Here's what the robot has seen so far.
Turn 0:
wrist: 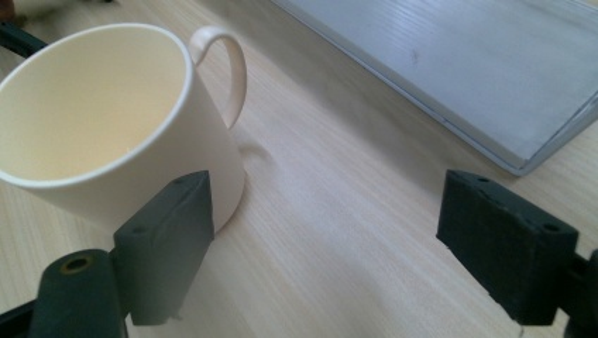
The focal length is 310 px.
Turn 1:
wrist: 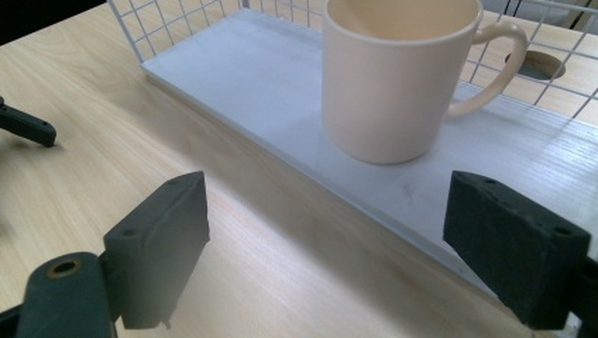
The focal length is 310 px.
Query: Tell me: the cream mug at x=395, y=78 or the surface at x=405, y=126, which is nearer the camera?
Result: cream mug at x=395, y=78
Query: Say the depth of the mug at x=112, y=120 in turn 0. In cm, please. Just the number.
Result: 16.5
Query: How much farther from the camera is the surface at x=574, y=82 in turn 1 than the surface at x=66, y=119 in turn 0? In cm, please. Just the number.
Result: 11.7
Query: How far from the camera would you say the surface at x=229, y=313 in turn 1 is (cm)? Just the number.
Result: 17.4
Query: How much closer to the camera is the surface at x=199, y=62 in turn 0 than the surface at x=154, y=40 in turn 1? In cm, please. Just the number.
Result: 23.3
